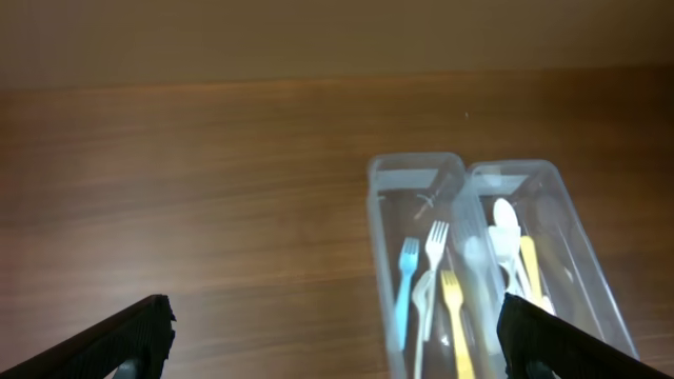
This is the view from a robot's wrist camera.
Relative to the gripper, how far over to the left or right is the yellow fork @ 453,291? -> 16.4 centimeters to the right
In the direction the gripper is pointing, how far off is the yellow fork @ 453,291? -> approximately 30.1 centimeters
Relative to the hand, does the blue fork @ 408,263 fall on the left or right? -> right
If we only count the gripper's forward direction, how far is the blue fork @ 408,263 from the fingertips? -> approximately 33.4 centimeters
